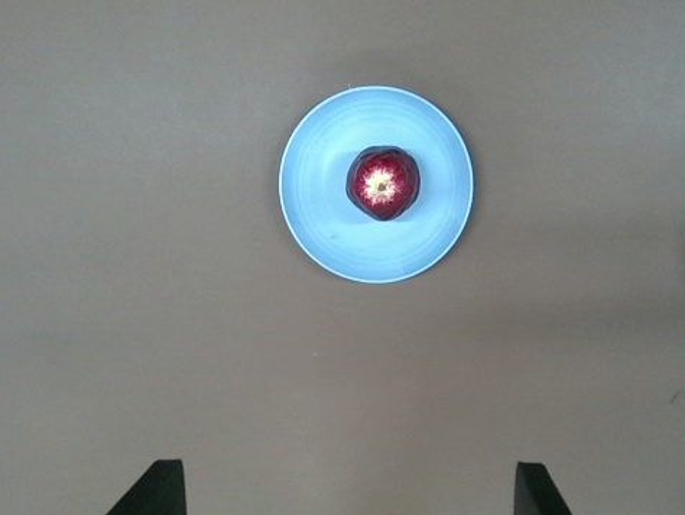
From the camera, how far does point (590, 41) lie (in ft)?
1.811

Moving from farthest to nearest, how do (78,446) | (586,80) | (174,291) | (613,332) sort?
(78,446), (174,291), (613,332), (586,80)

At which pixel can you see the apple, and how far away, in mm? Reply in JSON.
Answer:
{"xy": [383, 184], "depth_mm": 514}

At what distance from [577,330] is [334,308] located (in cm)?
27.1

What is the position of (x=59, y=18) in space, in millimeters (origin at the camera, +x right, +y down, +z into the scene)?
(-291, -247, 611)

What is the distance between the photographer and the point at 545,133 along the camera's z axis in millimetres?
571

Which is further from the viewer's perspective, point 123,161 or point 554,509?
point 123,161

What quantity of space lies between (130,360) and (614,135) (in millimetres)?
592

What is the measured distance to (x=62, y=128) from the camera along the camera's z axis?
0.630 m

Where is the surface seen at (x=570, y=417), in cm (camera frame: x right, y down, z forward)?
(26.2, 18.4, 61.8)

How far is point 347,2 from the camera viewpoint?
0.574 m

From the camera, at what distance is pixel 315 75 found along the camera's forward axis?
0.590m

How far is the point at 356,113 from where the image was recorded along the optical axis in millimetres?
580

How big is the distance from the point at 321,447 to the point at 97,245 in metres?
0.345

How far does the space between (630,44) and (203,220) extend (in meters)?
0.481

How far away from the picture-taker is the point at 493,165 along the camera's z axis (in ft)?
1.912

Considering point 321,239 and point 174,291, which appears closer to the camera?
point 321,239

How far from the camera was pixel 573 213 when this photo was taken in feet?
1.905
